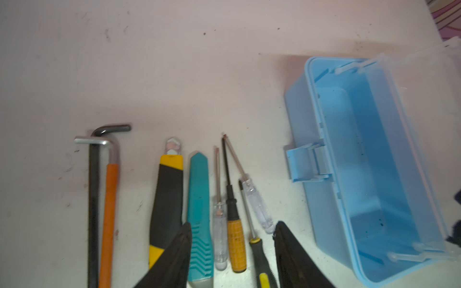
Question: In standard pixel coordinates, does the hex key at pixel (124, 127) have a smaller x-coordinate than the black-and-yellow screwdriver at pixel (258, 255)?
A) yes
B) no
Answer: A)

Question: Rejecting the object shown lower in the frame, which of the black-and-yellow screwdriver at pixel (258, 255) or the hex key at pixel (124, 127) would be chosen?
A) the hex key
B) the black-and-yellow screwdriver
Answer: A)

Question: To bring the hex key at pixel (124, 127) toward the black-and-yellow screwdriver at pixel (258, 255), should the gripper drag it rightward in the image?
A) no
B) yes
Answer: B)

